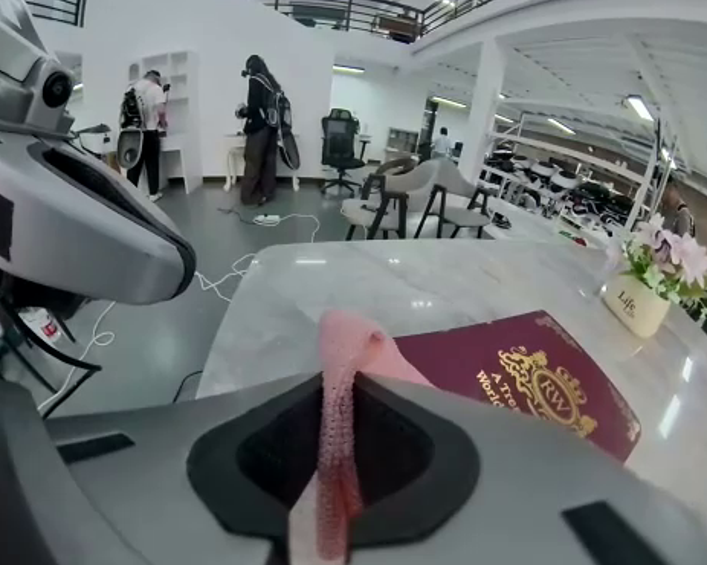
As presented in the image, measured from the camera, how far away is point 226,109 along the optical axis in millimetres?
2342

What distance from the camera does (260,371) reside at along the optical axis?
0.174 metres

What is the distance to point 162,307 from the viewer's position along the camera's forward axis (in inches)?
41.41

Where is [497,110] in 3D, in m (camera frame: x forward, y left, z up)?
(2.179, -1.846, 2.104)

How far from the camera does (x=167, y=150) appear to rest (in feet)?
7.245

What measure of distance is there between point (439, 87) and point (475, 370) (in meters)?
5.721

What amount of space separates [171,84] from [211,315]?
3294 mm

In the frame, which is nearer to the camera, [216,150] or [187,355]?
[187,355]

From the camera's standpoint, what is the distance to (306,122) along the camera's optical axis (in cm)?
270.9

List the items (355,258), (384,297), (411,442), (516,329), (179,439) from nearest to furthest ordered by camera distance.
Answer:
1. (179,439)
2. (411,442)
3. (516,329)
4. (384,297)
5. (355,258)

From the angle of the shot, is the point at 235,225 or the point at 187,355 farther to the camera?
the point at 235,225

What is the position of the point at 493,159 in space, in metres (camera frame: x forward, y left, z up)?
(2.398, -1.779, 1.492)

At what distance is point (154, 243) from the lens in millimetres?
62

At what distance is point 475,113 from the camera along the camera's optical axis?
228.7 cm

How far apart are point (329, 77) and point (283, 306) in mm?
3586

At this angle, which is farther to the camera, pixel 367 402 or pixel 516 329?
pixel 516 329

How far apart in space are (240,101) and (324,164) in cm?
147.4

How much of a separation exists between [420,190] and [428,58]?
3928 millimetres

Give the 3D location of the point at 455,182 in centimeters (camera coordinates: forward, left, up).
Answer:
(157.9, -78.8, 74.7)

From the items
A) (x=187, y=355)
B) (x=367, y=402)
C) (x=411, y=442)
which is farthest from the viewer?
(x=187, y=355)

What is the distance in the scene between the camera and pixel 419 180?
1252 millimetres

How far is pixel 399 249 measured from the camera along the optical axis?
370 mm

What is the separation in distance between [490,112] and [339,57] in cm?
293.6
